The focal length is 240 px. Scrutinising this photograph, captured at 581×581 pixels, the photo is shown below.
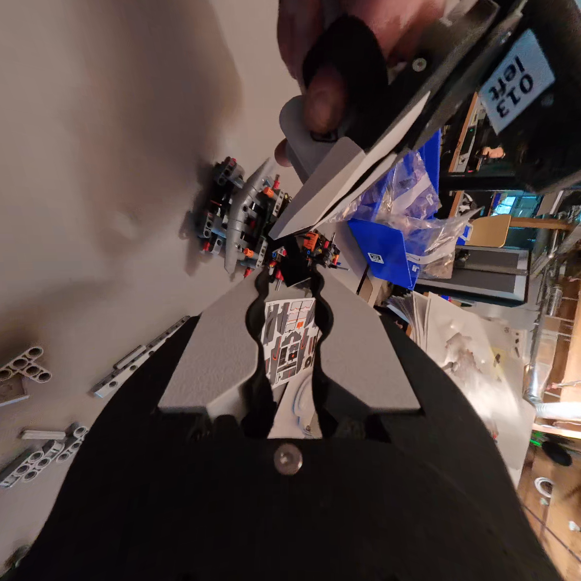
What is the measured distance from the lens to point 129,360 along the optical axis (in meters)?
0.194

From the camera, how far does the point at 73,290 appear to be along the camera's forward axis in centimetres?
15.9

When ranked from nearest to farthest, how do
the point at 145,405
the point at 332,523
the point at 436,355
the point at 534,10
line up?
the point at 332,523
the point at 145,405
the point at 534,10
the point at 436,355

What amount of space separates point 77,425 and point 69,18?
0.815 feet

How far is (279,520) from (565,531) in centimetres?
724.0

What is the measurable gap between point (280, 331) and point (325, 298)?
264 mm

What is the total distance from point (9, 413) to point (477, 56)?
31.6 centimetres

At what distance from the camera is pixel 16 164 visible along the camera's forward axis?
128mm

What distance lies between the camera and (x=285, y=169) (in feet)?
0.958

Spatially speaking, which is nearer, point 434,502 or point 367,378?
point 434,502

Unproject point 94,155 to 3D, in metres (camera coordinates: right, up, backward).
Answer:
(-0.122, 0.084, -0.152)

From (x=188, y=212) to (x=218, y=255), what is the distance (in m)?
0.049

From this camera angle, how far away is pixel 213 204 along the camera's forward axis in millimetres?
217

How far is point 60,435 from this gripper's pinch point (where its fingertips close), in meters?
0.196

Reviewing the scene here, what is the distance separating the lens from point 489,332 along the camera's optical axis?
0.433 meters

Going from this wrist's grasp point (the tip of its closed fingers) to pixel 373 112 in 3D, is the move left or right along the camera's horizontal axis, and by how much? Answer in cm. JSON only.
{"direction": "right", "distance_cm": 3.7}

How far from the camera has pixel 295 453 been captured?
5.2 cm

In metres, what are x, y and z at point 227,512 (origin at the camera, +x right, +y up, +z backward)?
(-0.011, -0.039, -0.042)

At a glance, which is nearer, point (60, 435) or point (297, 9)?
point (297, 9)

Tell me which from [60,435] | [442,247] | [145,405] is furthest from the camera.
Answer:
[442,247]

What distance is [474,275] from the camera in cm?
72.0

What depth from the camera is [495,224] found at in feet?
5.826

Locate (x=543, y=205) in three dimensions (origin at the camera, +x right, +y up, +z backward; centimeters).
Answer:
(179.4, 60.4, -172.8)

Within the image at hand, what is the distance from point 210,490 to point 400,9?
0.620 feet

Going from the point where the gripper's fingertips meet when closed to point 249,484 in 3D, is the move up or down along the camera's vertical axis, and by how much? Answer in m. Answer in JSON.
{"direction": "down", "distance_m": 0.051}

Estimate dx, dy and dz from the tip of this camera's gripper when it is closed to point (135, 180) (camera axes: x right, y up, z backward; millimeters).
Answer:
(-110, 63, -20)

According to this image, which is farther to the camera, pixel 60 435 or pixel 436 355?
pixel 436 355
